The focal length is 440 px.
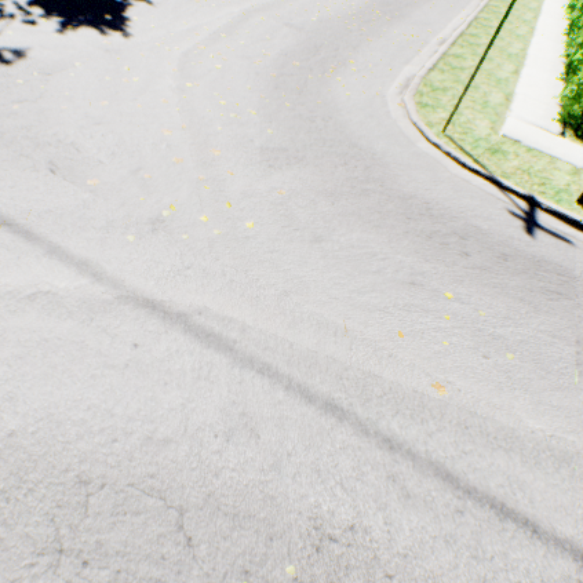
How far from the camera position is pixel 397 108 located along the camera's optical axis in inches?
354

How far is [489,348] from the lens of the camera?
194 inches

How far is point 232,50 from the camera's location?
9030 millimetres

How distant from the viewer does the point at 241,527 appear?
9.66 feet

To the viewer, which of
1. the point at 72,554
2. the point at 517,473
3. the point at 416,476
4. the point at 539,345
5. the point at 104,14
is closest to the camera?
the point at 72,554

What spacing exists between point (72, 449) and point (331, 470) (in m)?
1.96

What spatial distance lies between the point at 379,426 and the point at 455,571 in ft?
3.80

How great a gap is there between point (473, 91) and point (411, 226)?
238 inches

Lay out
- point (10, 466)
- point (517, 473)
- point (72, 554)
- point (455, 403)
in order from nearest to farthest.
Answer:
1. point (72, 554)
2. point (10, 466)
3. point (517, 473)
4. point (455, 403)

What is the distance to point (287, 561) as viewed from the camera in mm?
2877

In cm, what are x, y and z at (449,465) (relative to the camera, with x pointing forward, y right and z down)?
(377, 132, 148)

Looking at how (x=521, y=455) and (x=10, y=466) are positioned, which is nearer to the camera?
(x=10, y=466)

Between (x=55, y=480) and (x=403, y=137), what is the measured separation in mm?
7516

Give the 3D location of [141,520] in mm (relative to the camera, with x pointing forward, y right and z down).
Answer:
(2792, -1017, 1549)

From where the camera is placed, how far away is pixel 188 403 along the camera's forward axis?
11.4 ft

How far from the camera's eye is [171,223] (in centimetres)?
498

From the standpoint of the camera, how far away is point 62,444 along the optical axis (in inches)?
118

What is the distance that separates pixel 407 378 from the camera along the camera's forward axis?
4.31m

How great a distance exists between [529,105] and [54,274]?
10.9 meters

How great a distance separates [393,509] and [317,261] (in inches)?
109

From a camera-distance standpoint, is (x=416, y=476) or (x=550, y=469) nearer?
(x=416, y=476)

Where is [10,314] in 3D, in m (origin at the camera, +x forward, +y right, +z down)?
(3.60, -2.44, 0.21)

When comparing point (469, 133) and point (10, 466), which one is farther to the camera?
point (469, 133)
